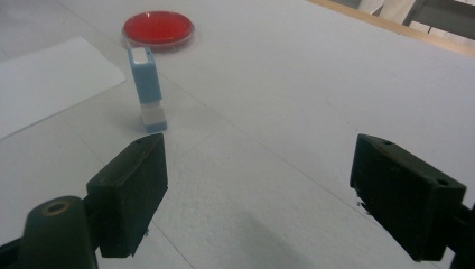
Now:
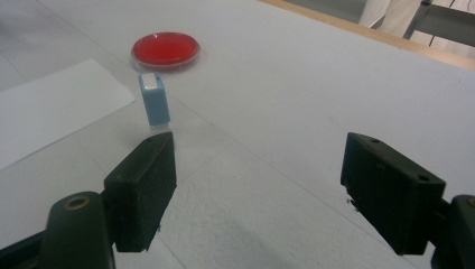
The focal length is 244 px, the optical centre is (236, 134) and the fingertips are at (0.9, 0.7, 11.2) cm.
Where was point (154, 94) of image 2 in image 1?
[144, 69]
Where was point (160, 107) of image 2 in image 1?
[151, 83]
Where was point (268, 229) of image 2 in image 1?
[262, 210]
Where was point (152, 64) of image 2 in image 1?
[144, 43]
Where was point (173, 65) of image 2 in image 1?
[165, 45]
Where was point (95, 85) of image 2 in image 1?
[84, 64]
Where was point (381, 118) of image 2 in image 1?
[379, 103]
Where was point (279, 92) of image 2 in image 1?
[276, 75]
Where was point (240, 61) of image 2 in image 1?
[236, 42]
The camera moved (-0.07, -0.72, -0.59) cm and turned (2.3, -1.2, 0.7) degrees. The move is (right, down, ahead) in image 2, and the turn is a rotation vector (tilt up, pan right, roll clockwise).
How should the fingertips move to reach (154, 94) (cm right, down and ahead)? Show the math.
Match in image 1: (144, 69)
Lens distortion: small
Without the rotation = (144, 69) rotated by (-2.3, 1.2, -0.7) degrees = (150, 81)
Parallax in y = 81 - 94 = -13 px
Pixels from centre = 81 - 134 = -53 px
Depth = (focal length * move down - pixels from centre * move ahead) / parallax = (244 * (-0.72) - (-53) * (-0.59)) / (-13) = (-175.68 - 31.27) / (-13) = -206.95 / (-13) = 15.9 cm
Right of the camera = (x - centre x) * depth / focal length = (154 - 236) * 15.9 / 244 = -5.3 cm
Down from the camera = (y - centre y) * depth / focal length = (94 - 134) * 15.9 / 244 = -2.6 cm
From the fingertips = (right, down, depth) - fingertips = (-5.3, -2.6, 15.9) - (0.9, 0.7, 11.2) = (-6.2, -3.3, 4.7) cm
Between the fingers? no
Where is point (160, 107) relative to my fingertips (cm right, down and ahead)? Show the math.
Match in image 1: (151, 83)
Lens distortion: small
Without the rotation = (151, 83) rotated by (-2.3, 1.2, -0.7) degrees = (157, 94)
Parallax in y = 94 - 107 = -13 px
Pixels from centre = 94 - 134 = -40 px
Depth = (focal length * move down - pixels from centre * move ahead) / parallax = (244 * (-0.72) - (-40) * (-0.59)) / (-13) = (-175.68 - 23.6) / (-13) = -199.28 / (-13) = 15.3 cm
Right of the camera = (x - centre x) * depth / focal length = (160 - 236) * 15.3 / 244 = -4.8 cm
Down from the camera = (y - centre y) * depth / focal length = (107 - 134) * 15.3 / 244 = -1.7 cm
From the fingertips = (right, down, depth) - fingertips = (-4.8, -1.7, 15.3) - (0.9, 0.7, 11.2) = (-5.7, -2.4, 4.1) cm
Between the fingers? no
